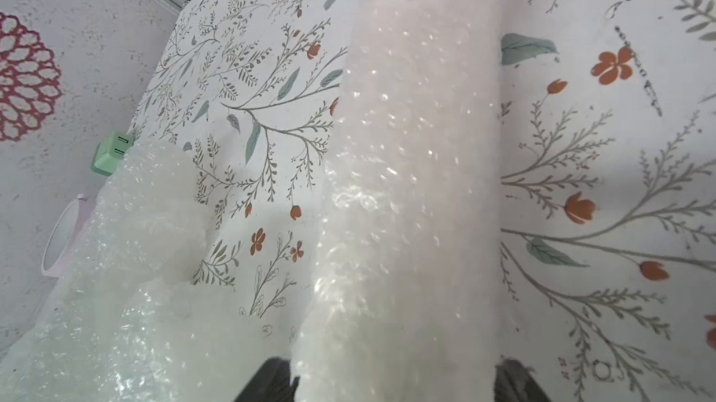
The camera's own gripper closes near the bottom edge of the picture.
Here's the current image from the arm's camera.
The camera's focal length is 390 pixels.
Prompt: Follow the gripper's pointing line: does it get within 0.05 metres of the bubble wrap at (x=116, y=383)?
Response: No.

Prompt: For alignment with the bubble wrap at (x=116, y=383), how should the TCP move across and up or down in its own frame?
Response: Left by 115 millimetres, down by 59 millimetres.

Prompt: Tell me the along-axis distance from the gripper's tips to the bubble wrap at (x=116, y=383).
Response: 42 millimetres.

